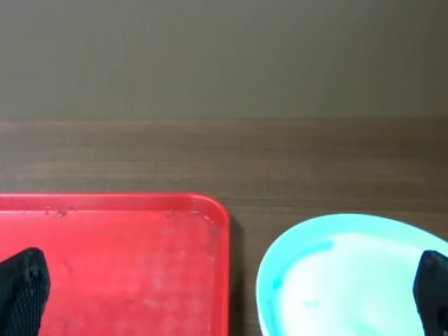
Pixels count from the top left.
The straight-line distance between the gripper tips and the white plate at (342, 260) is 26 centimeters.
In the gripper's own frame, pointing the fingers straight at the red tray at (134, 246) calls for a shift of 9 centimeters to the left and 18 centimeters down.
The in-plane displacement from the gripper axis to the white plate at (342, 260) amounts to 9 centimeters to the right and 17 centimeters down.
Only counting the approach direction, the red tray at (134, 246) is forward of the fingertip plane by 21 centimeters.
